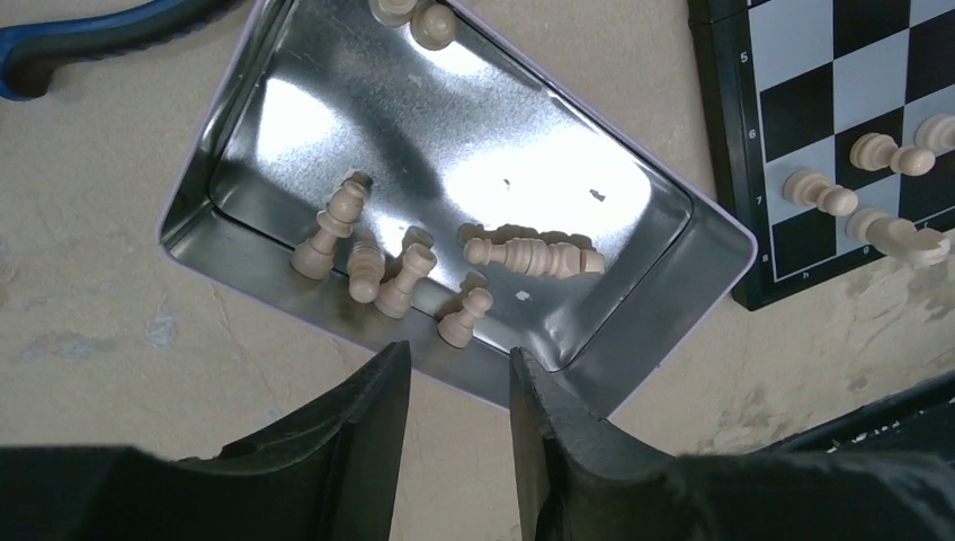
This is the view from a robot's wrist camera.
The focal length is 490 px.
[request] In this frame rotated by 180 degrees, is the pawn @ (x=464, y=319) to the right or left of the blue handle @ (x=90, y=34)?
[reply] Left.
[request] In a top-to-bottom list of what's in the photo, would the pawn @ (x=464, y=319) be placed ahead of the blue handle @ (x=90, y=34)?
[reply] No.
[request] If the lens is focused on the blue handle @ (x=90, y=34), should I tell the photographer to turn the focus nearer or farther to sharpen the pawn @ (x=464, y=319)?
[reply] Farther.
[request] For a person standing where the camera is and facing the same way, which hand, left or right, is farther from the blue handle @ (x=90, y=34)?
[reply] Right.
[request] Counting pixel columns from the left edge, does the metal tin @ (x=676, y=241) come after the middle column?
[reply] Yes.
